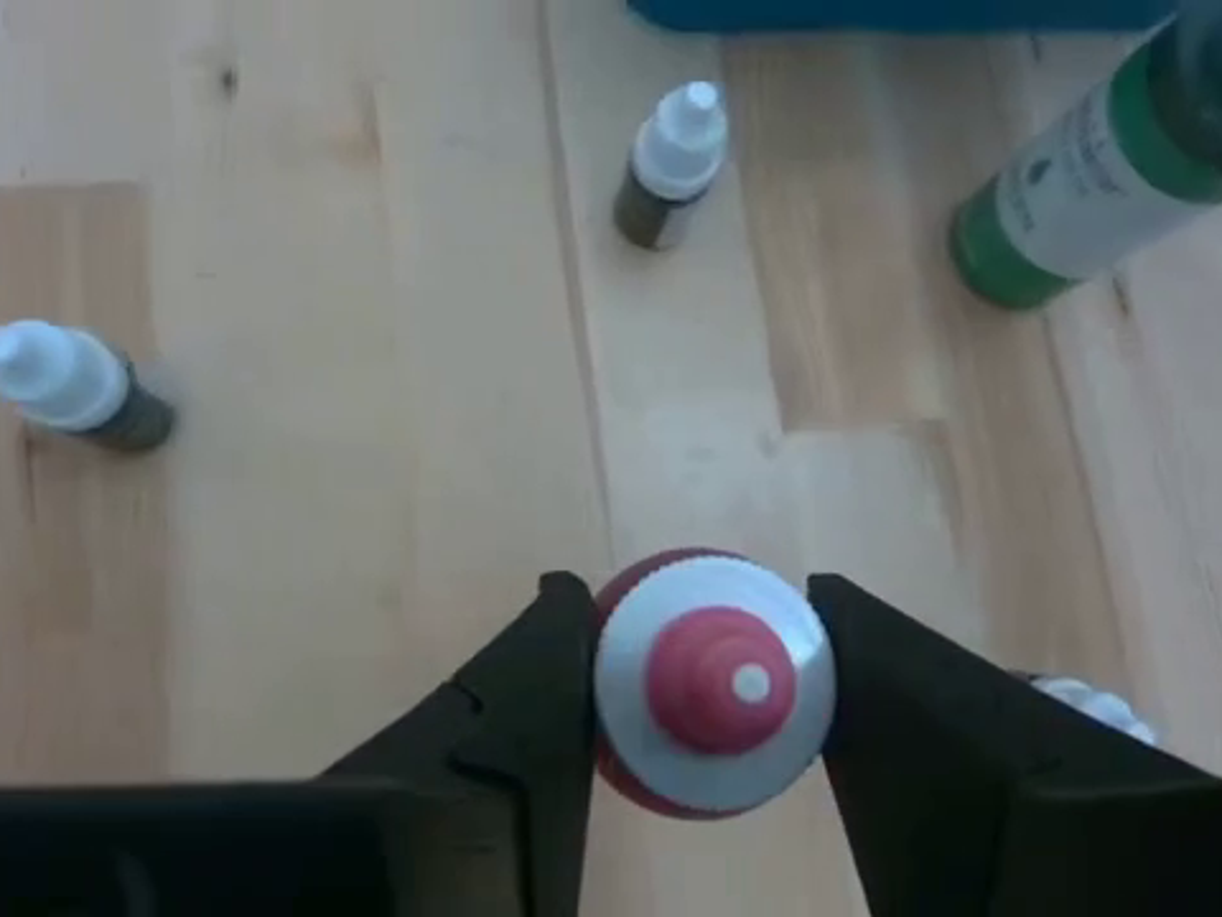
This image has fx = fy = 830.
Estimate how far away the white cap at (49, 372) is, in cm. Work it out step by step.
True span ≈ 1.7 cm
Opposite edges: (34, 421), (64, 329)
Apparent span = √((64 − 34)² + (421 − 329)²) = 97 px
Distance = focal length × true span / apparent span = 830 × 1.7 / 97 = 14.5 cm
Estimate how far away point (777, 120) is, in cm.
21.4
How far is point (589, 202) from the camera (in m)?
0.202
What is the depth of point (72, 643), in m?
0.168
